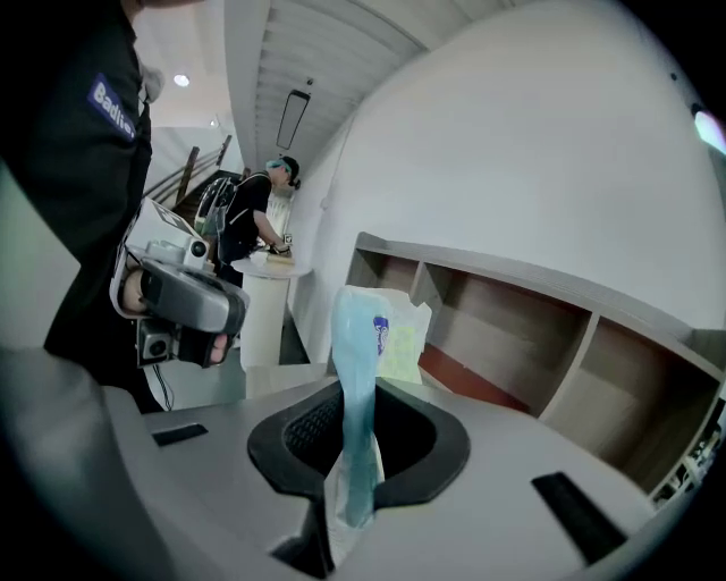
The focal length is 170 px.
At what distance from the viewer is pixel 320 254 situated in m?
1.195

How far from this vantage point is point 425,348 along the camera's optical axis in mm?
392

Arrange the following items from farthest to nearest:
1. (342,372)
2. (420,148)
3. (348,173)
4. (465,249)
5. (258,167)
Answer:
(258,167) → (348,173) → (420,148) → (465,249) → (342,372)

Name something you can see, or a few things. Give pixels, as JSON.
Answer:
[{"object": "white wall", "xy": [532, 171]}]

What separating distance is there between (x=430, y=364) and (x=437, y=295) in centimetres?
16.4

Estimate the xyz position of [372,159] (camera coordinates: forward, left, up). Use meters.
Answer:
(0.785, -0.043, 0.691)

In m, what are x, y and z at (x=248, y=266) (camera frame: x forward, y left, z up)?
(0.847, 0.644, 0.129)

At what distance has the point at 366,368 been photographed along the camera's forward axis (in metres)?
0.093

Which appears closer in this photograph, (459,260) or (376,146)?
(459,260)

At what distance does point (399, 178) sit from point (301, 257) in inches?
51.71

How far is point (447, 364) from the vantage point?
1.117ft

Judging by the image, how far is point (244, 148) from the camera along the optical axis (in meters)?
1.697

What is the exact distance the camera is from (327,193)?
1277 mm

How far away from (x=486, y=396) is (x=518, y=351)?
0.113 meters

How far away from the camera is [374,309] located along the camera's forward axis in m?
0.102

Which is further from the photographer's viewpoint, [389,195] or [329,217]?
[329,217]

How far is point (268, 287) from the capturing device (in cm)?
83.7

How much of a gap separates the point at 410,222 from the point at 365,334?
0.532 meters
